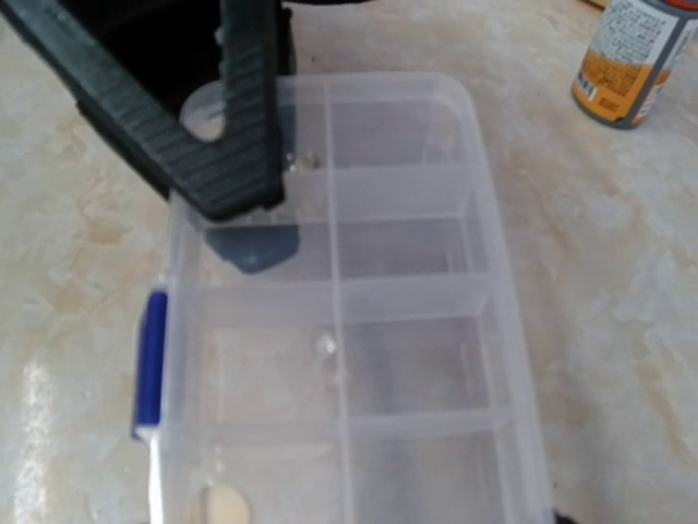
Point (311,155) appears at a camera distance of 12 cm.
The z-distance from the camera to point (281,248) is 13 cm.
The depth at point (134,167) is 14 cm.
Point (525,412) lies at roughly 9 cm from the camera.
The distance between the lens and point (629,178) is 30 cm.
